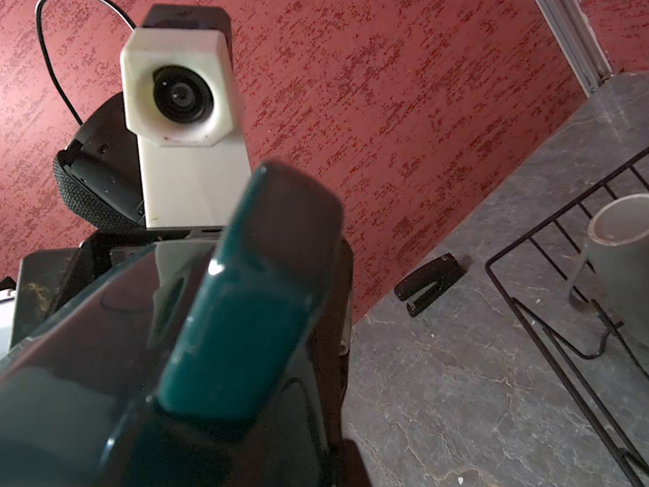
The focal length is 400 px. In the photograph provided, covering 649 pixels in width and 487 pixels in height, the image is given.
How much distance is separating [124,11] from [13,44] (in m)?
0.162

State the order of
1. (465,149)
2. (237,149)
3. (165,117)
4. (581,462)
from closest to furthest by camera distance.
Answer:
(165,117) < (237,149) < (581,462) < (465,149)

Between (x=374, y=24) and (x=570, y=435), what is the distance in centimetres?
57.8

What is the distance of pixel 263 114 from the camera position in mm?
648

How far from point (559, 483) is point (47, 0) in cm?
80.7

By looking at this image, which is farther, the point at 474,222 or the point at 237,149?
the point at 474,222

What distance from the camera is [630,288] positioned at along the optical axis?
30.9cm

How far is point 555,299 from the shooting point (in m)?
0.471

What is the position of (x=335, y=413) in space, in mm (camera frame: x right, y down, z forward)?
(3, 41, 103)

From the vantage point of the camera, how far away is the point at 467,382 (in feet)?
1.574

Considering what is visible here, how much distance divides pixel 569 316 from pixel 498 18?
1.596 feet

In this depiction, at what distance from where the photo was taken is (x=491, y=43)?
0.689 meters

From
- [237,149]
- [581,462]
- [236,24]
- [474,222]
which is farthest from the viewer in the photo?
[474,222]

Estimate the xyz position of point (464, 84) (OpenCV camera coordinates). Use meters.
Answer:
(0.242, -0.258, 0.700)

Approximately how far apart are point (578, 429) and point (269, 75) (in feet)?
1.897

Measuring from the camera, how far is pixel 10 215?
0.621m

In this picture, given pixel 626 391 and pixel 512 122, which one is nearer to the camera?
pixel 626 391

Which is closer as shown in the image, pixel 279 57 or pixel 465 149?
pixel 279 57

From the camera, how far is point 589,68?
712 mm

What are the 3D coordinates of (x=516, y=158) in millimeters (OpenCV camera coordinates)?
(359, -148, 762)

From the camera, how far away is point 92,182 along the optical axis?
22.7 cm

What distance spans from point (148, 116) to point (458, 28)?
670 mm

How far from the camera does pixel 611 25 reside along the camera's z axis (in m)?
0.648
